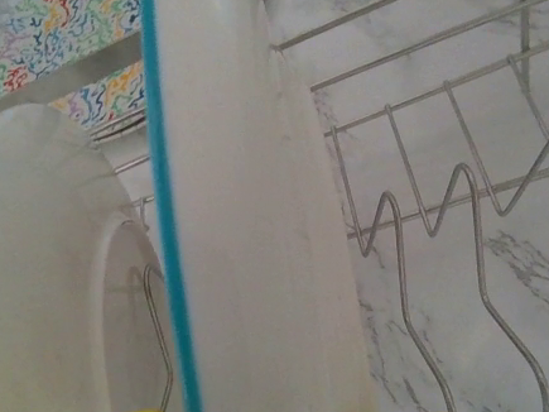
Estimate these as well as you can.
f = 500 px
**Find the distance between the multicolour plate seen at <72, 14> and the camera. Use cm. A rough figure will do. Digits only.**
44

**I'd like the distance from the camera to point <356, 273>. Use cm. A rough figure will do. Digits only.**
25

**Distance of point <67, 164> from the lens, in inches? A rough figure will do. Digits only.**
6

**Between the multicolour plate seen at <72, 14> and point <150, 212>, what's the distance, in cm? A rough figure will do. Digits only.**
22

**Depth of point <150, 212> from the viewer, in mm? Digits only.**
326

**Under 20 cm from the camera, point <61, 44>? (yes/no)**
no

